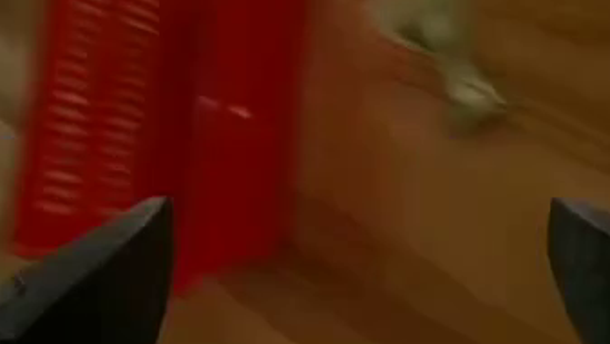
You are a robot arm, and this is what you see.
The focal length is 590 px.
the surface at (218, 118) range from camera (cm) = 19.4
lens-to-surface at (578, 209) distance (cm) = 10.0
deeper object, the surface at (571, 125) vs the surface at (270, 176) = surface at (270, 176)
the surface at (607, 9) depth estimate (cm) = 17.6
